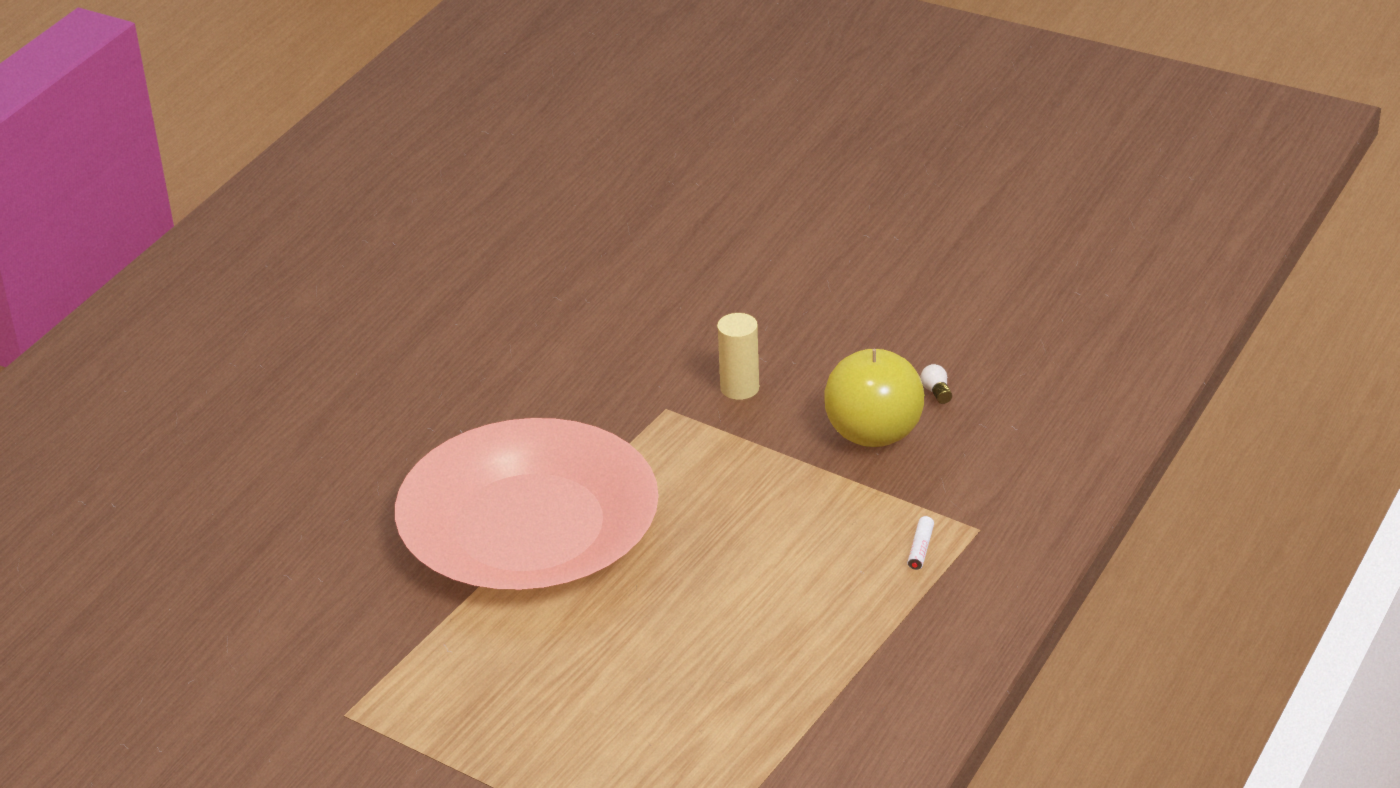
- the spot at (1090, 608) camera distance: 3.1 m.
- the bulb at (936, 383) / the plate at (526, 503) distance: 0.3 m.
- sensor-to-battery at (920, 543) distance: 1.8 m.
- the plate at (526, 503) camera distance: 1.9 m.
